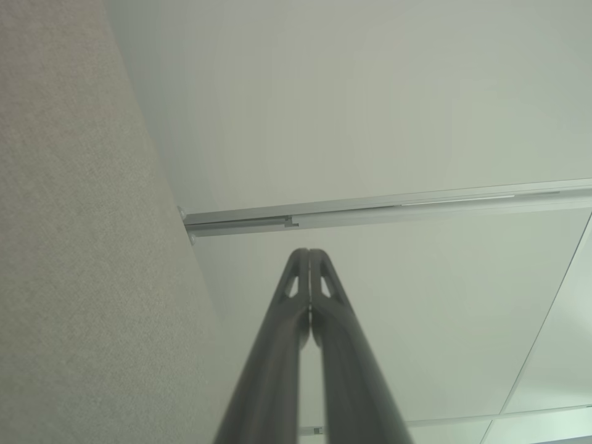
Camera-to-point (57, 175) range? It's roughly 8.1 inches from the lens.
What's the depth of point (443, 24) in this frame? That's 21.3 inches.
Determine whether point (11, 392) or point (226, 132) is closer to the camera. Pretty sure it's point (11, 392).
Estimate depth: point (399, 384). I'd say 40.8 inches.
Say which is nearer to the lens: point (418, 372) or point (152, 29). I'd say point (152, 29).
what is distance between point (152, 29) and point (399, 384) Straight line: 47.7 inches.
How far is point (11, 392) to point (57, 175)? The distance is about 5.1 inches.
